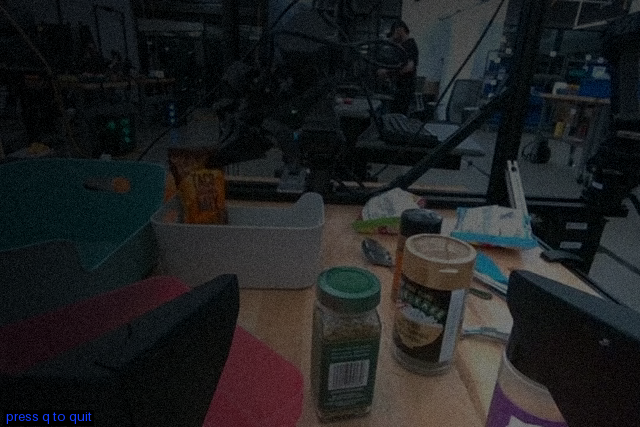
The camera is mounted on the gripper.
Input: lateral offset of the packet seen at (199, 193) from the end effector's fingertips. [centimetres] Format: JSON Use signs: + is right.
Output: {"right_cm": -18.3}
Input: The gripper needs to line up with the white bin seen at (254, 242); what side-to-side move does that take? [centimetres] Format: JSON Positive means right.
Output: {"right_cm": -10.0}
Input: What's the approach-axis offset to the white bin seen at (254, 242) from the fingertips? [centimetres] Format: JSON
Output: {"result_cm": 29.0}
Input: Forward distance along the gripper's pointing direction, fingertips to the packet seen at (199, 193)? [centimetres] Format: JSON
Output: {"result_cm": 37.0}
